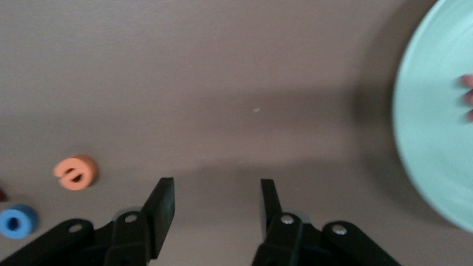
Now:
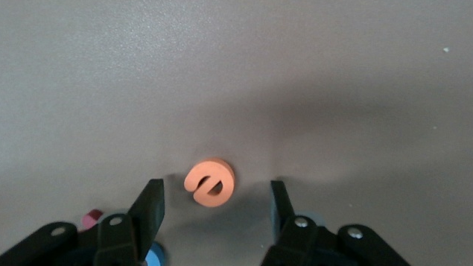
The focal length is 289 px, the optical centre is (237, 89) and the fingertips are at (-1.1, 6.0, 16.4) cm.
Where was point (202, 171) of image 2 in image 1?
[67, 165]
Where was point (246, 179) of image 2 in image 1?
[105, 170]
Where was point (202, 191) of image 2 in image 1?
[67, 178]
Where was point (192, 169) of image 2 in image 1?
[59, 163]
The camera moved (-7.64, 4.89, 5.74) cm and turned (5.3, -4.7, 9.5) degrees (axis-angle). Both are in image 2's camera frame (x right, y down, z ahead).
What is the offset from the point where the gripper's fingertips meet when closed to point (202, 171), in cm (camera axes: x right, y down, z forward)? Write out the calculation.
Same point in image 1: (67, 165)
Lens distortion: small
With the camera's turn undone = (67, 165) rotated by (-5.3, 4.7, -9.5) degrees = (109, 216)
Disparity in x = 109 - 202 = -93 px
Pixels from centre = 109 - 237 = -128 px
Depth = (focal length × move right - pixels from centre × move ahead) / disparity = (289 × (-7.64) - (-128) × 5.74) / (-93) = (-2207.96 - (-734.72)) / (-93) = -1473.24 / (-93) = 15.8 cm
Right of the camera = (x - centre x) × depth / focal length = (202 - 237) × 15.8 / 289 = -1.9 cm
Down from the camera = (y - centre y) × depth / focal length = (171 - 89) × 15.8 / 289 = 4.5 cm
Offset = (right, down, depth) - fingertips = (-1.9, 4.5, 15.8) - (-1.1, 6.0, 16.4) = (-0.8, -1.5, -0.6) cm
Between the fingers? maybe
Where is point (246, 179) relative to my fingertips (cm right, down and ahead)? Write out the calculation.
Same point in image 1: (105, 170)
Lens distortion: small
With the camera's turn undone = (105, 170) rotated by (-5.3, 4.7, -9.5) degrees = (146, 216)
Disparity in x = 146 - 246 = -100 px
Pixels from centre = 146 - 237 = -91 px
Depth = (focal length × move right - pixels from centre × move ahead) / disparity = (289 × (-7.64) - (-91) × 5.74) / (-100) = (-2207.96 - (-522.34)) / (-100) = -1685.62 / (-100) = 16.9 cm
Right of the camera = (x - centre x) × depth / focal length = (246 - 237) × 16.9 / 289 = 0.5 cm
Down from the camera = (y - centre y) × depth / focal length = (179 - 89) × 16.9 / 289 = 5.3 cm
Offset = (right, down, depth) - fingertips = (0.5, 5.3, 16.9) - (-1.1, 6.0, 16.4) = (1.6, -0.7, 0.5) cm
Between the fingers? maybe
